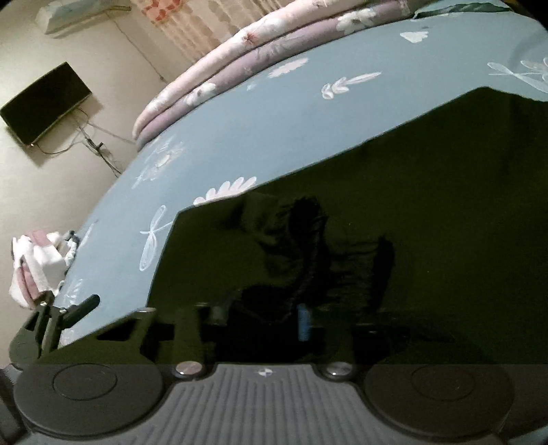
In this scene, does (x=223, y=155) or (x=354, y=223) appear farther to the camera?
(x=223, y=155)

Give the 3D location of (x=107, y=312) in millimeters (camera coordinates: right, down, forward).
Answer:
(-252, 121, 330)

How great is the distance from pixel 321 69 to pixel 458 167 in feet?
1.566

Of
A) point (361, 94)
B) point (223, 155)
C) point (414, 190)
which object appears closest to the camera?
point (414, 190)

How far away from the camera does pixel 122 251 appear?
1.441ft

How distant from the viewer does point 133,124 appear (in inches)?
75.31

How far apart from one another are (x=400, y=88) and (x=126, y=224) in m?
0.590

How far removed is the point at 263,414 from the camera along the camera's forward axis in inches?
1.66

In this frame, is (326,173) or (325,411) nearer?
(325,411)

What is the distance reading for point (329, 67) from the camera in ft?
1.552

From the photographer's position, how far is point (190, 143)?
63.8 cm

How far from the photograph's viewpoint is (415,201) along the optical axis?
0.155 metres

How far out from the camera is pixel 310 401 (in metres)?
0.046

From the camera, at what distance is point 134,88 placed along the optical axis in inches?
75.72

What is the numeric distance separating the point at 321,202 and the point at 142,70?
280.7 cm

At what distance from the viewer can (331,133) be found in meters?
0.289

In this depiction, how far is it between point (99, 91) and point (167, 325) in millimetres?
2471

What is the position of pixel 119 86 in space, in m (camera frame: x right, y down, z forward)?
(-1.381, -1.388, 1.784)

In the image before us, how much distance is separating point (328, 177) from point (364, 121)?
0.375ft

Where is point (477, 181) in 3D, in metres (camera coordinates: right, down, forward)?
(0.147, -0.038, 0.130)

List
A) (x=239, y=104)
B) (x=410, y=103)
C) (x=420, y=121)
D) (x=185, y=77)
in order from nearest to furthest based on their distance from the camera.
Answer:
(x=420, y=121) < (x=410, y=103) < (x=239, y=104) < (x=185, y=77)

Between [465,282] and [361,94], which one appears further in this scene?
[361,94]

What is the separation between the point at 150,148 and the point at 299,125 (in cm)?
98.8
